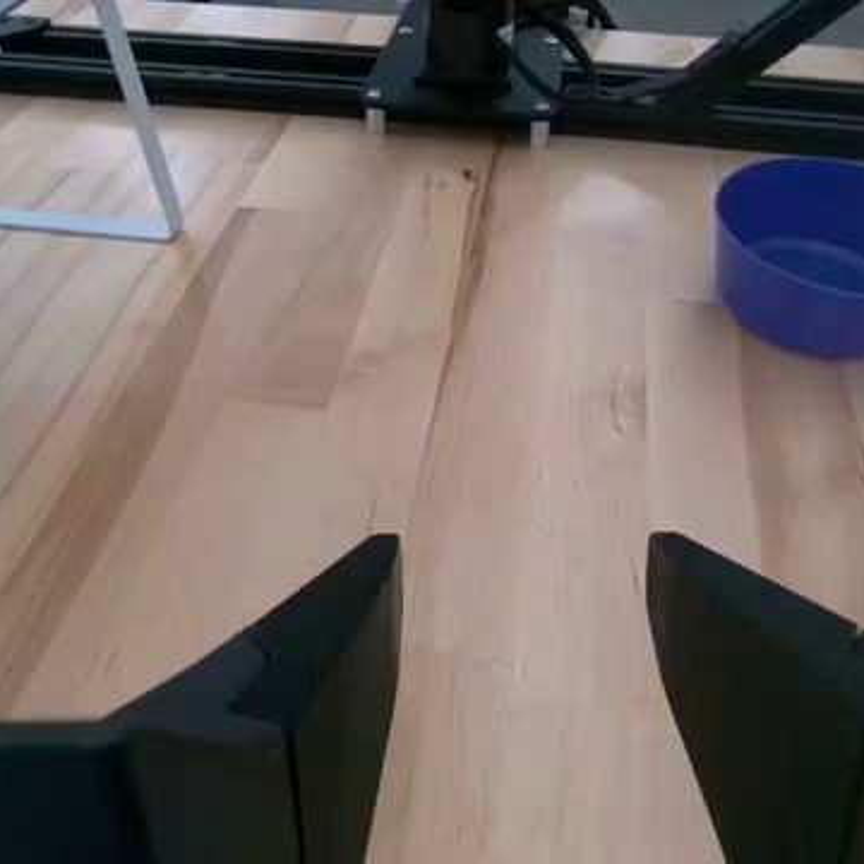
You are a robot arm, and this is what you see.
I need to know whether the blue bowl located at (846, 253) is less than 16 cm from the hand's fingertips. Return a boolean. Answer: False
